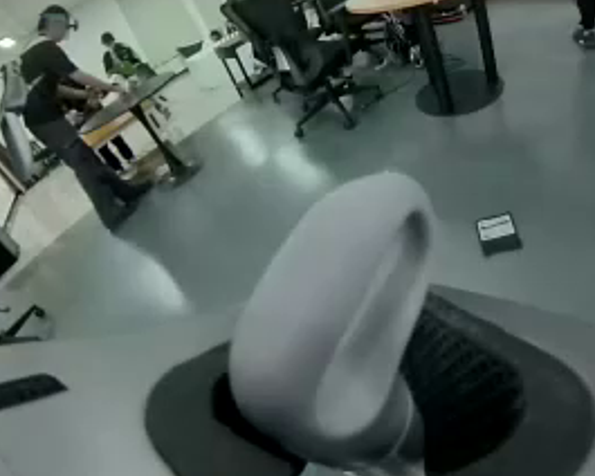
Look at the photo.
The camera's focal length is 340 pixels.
Given 1 metre, is point (427, 113) nearer the camera than that? Reply YES or NO.
NO

Calculate the distance from point (279, 176) to point (418, 99). I need it in m.
1.05 metres

Let me know the depth of point (506, 187). I need it in m.
1.27 metres

Estimate how far point (506, 187) lies from point (259, 23) in the physical scene. I need it in m.
1.70 metres

Depth estimate for point (519, 117), please. I need it in m.
1.46 metres

What distance is there between point (472, 66) and point (519, 117), in m?
0.82 metres

In this picture, how far from the camera is point (259, 23), in m?
1.83 metres

